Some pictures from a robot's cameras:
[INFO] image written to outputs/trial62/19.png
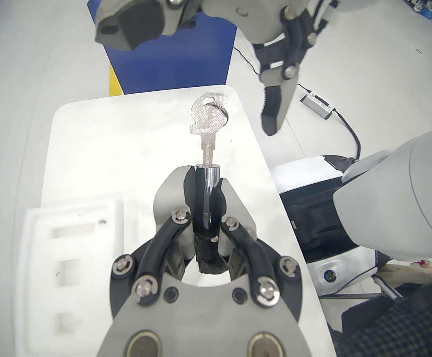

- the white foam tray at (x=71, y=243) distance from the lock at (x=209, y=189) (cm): 37.4
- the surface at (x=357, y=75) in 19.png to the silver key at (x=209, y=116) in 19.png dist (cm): 260.8
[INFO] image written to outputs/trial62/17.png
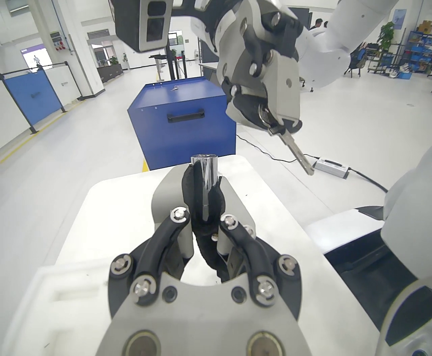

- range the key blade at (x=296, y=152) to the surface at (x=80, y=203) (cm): 176.7
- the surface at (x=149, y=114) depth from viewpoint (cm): 58.2
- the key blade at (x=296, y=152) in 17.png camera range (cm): 11.3
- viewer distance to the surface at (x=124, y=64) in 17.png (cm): 590.9
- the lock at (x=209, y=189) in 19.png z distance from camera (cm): 11.0
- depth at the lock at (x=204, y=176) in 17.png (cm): 11.5
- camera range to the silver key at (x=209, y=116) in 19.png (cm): 10.9
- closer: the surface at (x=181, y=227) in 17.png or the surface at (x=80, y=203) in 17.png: surface at (x=181, y=227) in 17.png
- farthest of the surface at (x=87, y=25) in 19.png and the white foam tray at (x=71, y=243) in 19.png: surface at (x=87, y=25) in 19.png
